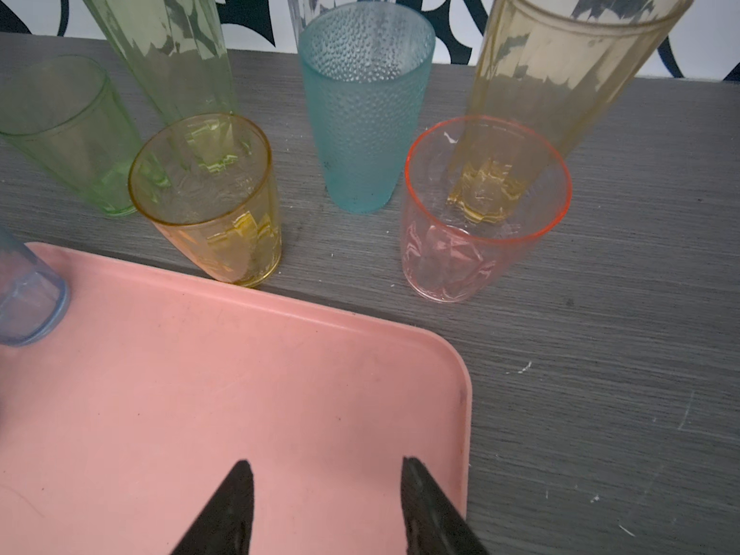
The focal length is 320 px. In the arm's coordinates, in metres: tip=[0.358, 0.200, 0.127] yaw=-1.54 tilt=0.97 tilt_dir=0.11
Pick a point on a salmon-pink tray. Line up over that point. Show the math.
Salmon-pink tray: at (187, 397)
Where the gripper would land: (347, 474)
Error right in the image ≈ -0.107 m
Error up in the image ≈ 0.043 m
Image right, in the arm's axes = (cos(yaw), sin(yaw)) = (cos(-1.54), sin(-1.54)) = (0.031, -1.000)
Image up, in the arm's axes = (-sin(yaw), cos(yaw)) = (1.000, 0.031)
Move = error right · image right + error up · image up = -0.107 · (0.031, -1.000) + 0.043 · (1.000, 0.031) = (0.040, 0.108) m
Target = tip + move = (0.358, 0.200) + (0.040, 0.108) = (0.398, 0.308) m
Distance to move = √(0.040² + 0.108²) = 0.115 m
Already lined up (within 0.02 m)? 0.115 ≥ 0.02, so no
